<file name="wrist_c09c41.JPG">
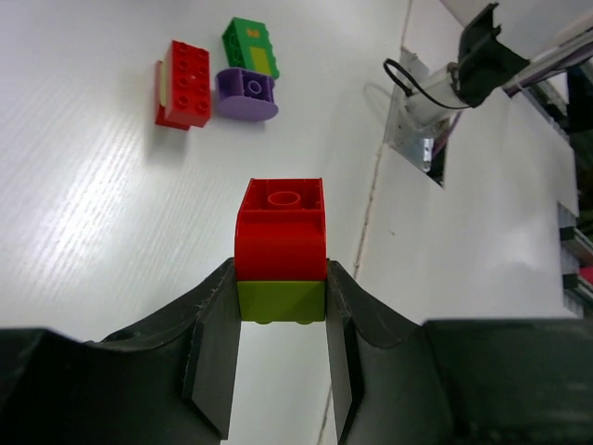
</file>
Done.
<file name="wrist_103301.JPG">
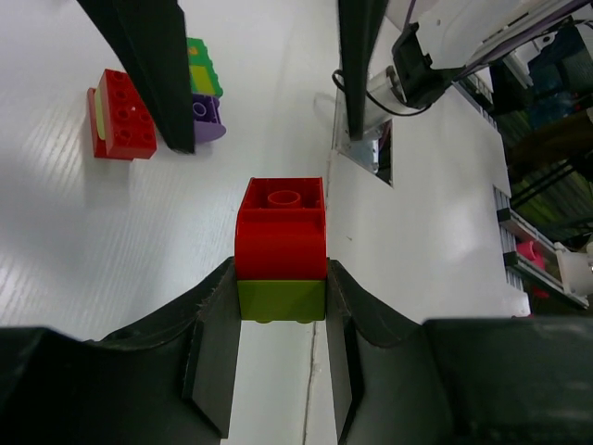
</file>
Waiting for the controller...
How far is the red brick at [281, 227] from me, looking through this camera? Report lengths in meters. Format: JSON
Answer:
{"estimate_m": 0.127}
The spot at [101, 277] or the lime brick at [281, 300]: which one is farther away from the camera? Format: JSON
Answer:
{"estimate": "spot at [101, 277]"}
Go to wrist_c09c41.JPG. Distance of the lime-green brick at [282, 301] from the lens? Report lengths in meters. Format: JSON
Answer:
{"estimate_m": 0.132}
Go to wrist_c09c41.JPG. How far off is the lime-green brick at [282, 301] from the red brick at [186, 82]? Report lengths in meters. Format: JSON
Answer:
{"estimate_m": 0.223}
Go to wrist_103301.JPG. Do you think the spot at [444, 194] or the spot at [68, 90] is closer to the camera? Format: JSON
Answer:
{"estimate": "spot at [68, 90]"}
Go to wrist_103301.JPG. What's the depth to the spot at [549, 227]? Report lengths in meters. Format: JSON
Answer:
{"estimate_m": 2.862}
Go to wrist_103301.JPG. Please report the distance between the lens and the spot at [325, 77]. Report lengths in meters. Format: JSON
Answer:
{"estimate_m": 0.546}
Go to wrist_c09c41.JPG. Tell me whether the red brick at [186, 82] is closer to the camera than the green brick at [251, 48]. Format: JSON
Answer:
{"estimate": true}
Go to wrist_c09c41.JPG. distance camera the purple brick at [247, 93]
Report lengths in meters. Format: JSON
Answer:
{"estimate_m": 0.346}
